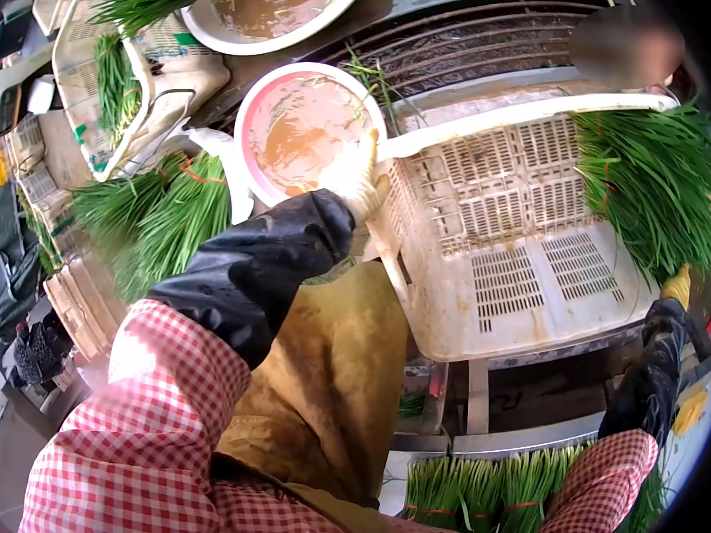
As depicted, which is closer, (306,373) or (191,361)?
(191,361)

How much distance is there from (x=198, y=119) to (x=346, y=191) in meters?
0.80

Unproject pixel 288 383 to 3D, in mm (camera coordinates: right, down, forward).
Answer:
(-101, 182, 388)

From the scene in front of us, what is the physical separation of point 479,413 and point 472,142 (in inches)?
25.41

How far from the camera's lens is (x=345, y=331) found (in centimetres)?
44.3

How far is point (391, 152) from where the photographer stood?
34.2cm

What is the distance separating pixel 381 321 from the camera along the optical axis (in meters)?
0.43

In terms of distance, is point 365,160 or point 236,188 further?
point 236,188

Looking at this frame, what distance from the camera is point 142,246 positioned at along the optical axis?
71.2 centimetres

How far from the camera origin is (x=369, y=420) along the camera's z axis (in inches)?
13.97

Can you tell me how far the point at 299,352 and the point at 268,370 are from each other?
2.79 inches

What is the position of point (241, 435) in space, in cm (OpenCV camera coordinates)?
(-15.3, 23.8, 30.3)

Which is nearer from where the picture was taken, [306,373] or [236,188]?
[306,373]

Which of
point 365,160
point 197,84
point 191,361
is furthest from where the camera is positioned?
point 197,84

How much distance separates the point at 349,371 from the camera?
39.1 centimetres

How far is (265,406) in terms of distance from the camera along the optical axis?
380mm

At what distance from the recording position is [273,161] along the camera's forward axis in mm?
670

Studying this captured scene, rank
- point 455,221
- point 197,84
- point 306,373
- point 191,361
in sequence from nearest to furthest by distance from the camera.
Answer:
point 191,361, point 306,373, point 197,84, point 455,221

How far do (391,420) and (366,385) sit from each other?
8.4 cm

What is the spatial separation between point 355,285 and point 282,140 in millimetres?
426

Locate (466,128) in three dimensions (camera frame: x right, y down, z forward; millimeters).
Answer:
(145, -174, 293)

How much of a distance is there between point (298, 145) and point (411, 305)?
46.8 cm

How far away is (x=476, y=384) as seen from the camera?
1.902ft
